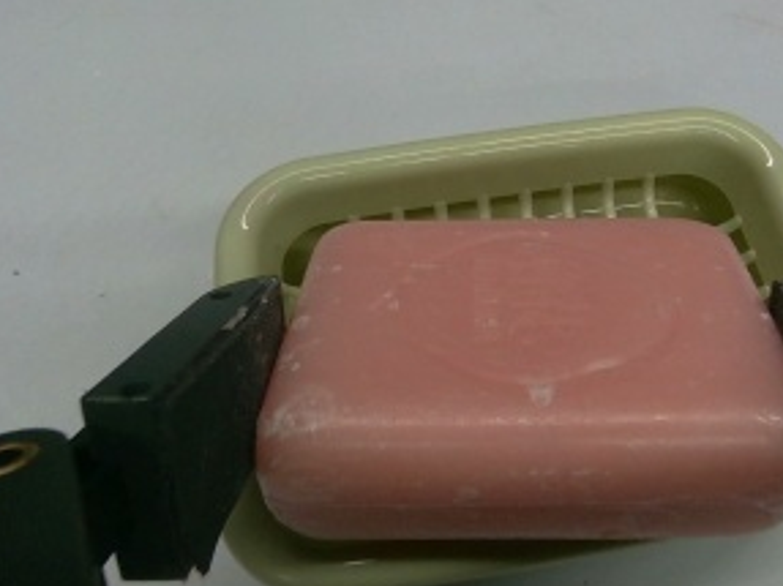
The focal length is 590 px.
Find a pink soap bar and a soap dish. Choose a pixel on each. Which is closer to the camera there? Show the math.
Pink soap bar: pixel (538, 388), depth: about 7.4 cm
Soap dish: pixel (667, 164), depth: about 13.5 cm
Comparison: 7.4 < 13.5
Answer: pink soap bar
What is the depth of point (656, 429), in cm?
7.0
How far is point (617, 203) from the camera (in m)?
0.139
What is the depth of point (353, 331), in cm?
8.1
